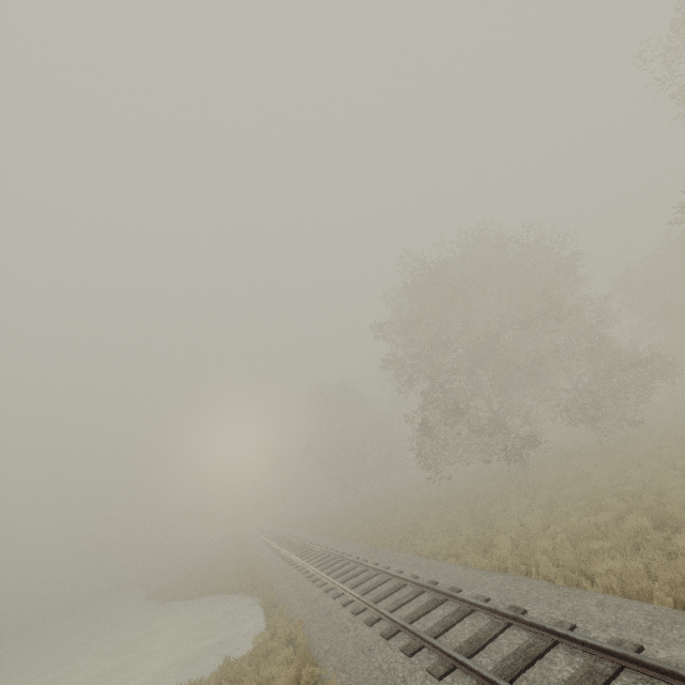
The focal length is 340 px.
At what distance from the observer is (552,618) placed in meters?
6.98

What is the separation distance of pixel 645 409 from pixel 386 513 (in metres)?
22.4

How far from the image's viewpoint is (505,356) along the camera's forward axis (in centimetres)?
2094

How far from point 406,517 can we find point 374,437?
33.5 m

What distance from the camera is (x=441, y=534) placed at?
16.6 meters

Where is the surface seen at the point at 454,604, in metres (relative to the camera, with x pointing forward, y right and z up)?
(9.05, 2.96, -6.92)

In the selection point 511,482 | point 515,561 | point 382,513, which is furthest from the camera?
point 382,513

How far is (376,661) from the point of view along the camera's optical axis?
812 centimetres

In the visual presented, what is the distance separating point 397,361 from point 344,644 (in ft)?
51.3

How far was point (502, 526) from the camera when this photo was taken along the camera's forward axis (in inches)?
573

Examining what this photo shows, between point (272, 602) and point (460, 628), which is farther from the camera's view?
point (272, 602)

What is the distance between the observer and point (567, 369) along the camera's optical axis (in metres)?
22.6

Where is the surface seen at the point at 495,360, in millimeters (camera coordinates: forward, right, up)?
(22125, 9853, -1141)

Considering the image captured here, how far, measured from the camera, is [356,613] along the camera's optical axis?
35.1 ft

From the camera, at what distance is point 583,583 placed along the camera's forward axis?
789 centimetres

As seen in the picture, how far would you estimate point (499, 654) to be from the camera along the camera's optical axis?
21.5 feet

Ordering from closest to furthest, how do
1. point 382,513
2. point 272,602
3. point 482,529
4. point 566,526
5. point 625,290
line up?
1. point 566,526
2. point 482,529
3. point 272,602
4. point 382,513
5. point 625,290

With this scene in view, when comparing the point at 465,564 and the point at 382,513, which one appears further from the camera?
the point at 382,513

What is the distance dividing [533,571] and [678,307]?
31.4 m

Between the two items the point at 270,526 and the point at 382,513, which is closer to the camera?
the point at 382,513
